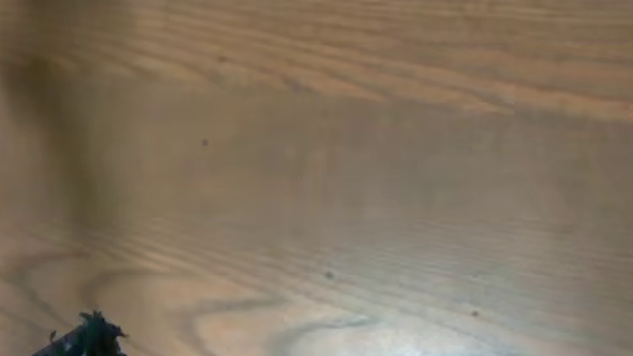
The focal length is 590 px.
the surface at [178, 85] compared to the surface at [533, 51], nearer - The surface at [533, 51]
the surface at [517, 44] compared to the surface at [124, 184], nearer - The surface at [517, 44]
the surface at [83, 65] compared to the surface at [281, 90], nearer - The surface at [281, 90]
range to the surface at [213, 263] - 54.8 centimeters
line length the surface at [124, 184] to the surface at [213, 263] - 12.8 centimeters
